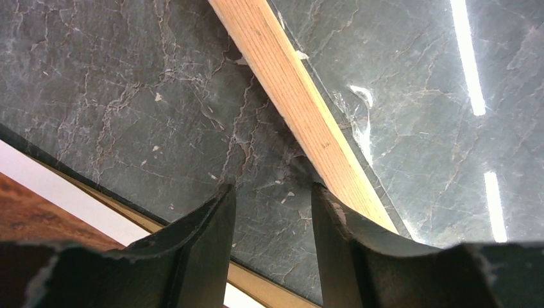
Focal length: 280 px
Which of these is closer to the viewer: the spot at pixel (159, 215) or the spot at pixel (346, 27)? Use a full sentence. In this photo, of the spot at pixel (159, 215) and the spot at pixel (346, 27), the one closer to the camera is the spot at pixel (346, 27).
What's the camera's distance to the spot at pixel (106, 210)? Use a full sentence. The distance from the camera to the spot at pixel (106, 210) is 14.5 centimeters.
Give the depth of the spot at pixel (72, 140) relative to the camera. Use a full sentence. The camera is separated from the spot at pixel (72, 140) by 13.8 centimeters.
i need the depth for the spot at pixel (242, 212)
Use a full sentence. Along the camera's viewing axis, the spot at pixel (242, 212) is 15.6 centimeters out.
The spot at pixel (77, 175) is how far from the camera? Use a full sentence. The depth of the spot at pixel (77, 175) is 14.4 centimeters.
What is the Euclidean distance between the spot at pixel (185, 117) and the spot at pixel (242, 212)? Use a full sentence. Measured point to point, the spot at pixel (185, 117) and the spot at pixel (242, 212) are 6.0 centimeters apart.
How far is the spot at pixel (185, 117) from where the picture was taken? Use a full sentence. The spot at pixel (185, 117) is at a depth of 13.7 centimeters.
